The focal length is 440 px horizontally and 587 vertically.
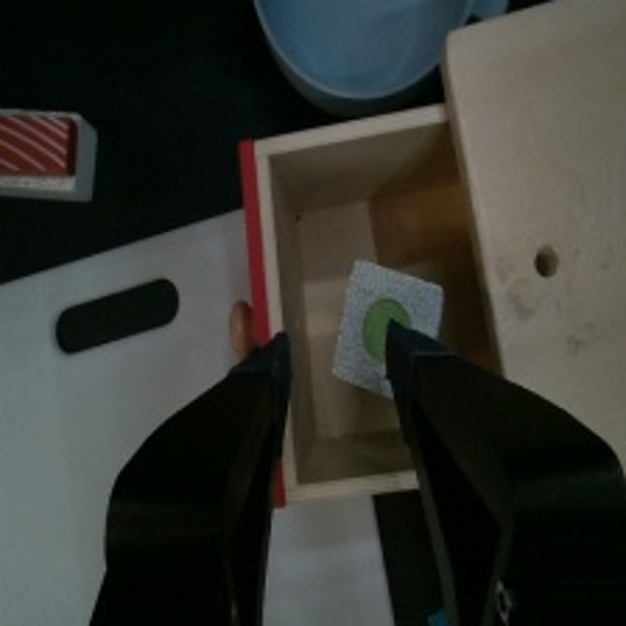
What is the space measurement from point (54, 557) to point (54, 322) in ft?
0.36

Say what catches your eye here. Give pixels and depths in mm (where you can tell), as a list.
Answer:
- box (560, 166): 162 mm
- sushi (387, 325)
- bowl (364, 12): 280 mm

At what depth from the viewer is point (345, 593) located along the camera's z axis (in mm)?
257

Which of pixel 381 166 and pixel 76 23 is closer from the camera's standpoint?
pixel 381 166

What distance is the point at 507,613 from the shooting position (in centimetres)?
7.5

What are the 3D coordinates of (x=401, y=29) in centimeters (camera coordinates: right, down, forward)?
(5.7, -13.7, 27.6)

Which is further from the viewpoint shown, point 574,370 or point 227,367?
point 227,367

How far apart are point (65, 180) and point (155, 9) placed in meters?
0.11

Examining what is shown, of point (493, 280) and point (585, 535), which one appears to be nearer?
point (585, 535)

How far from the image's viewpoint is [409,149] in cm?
20.3

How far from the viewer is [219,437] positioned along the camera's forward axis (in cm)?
8.5

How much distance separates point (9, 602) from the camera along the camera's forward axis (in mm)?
273

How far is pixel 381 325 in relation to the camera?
176mm

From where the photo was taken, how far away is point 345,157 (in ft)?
0.66

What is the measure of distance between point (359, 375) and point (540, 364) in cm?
6.7

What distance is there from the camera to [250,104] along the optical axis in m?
0.29

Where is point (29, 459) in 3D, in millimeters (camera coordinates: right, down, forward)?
(-180, 70, 279)

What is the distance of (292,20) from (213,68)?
0.06m
